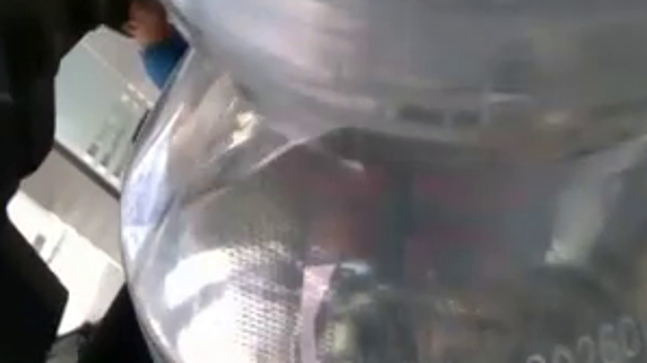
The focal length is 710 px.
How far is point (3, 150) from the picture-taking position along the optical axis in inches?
9.34

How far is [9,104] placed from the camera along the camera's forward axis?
21.6 cm

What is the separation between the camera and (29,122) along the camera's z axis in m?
0.229

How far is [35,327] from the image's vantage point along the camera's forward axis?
0.299 metres

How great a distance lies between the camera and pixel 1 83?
211mm
